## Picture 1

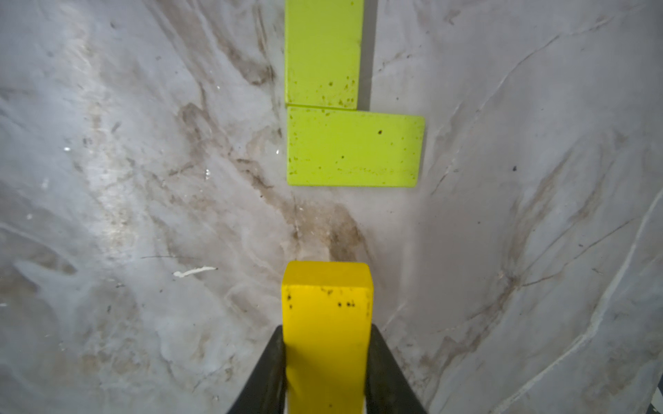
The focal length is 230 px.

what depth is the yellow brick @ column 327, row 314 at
Approximately 7.8 centimeters.
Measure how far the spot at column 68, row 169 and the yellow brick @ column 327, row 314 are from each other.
Approximately 11.5 centimeters.
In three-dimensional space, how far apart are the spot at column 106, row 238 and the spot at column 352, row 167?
Approximately 11.1 centimeters.
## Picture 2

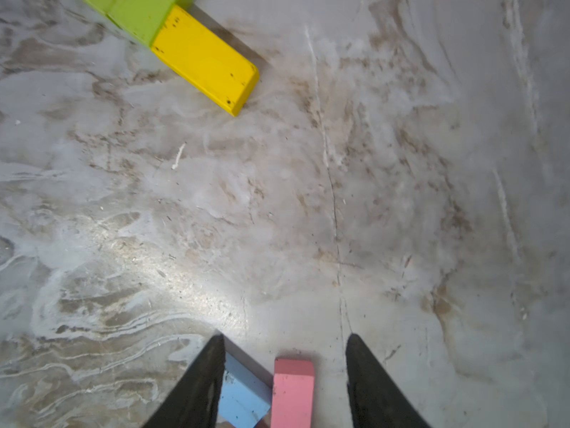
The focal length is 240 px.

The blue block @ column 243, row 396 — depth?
Approximately 16.8 centimeters.
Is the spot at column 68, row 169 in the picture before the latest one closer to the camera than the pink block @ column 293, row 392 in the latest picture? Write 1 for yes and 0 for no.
1
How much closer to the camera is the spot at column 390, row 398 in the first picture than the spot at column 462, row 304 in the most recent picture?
11.6 centimeters.
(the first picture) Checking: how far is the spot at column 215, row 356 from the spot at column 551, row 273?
Approximately 21.8 centimeters.
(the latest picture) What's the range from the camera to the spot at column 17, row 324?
Approximately 18.0 centimeters.
